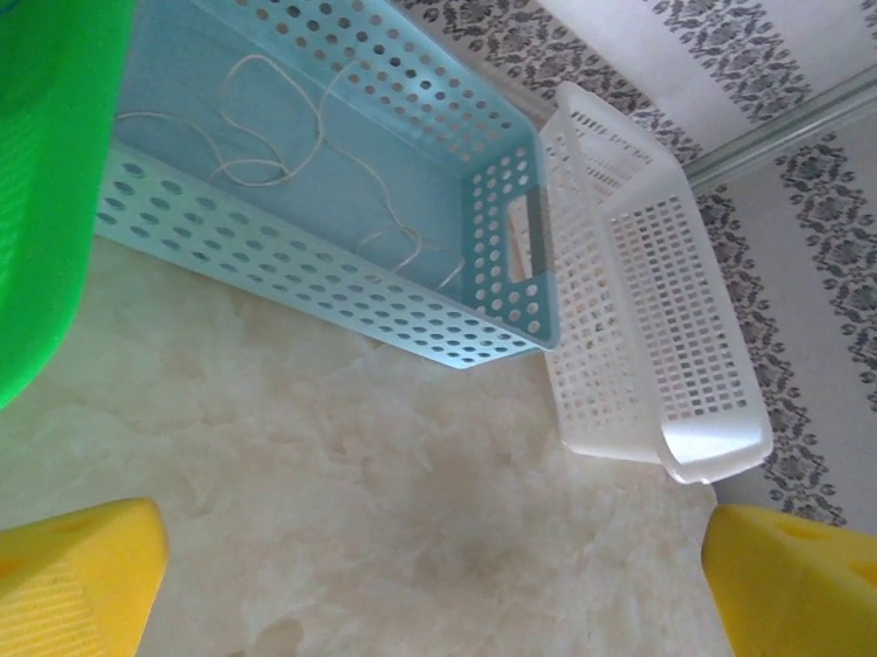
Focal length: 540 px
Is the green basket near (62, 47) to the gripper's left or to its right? left
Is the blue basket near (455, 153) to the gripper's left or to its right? right
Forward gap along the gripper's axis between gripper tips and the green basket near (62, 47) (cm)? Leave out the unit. 15
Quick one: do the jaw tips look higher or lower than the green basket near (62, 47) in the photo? lower
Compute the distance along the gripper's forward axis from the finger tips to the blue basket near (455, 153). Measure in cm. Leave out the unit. 42
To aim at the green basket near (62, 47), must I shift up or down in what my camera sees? up
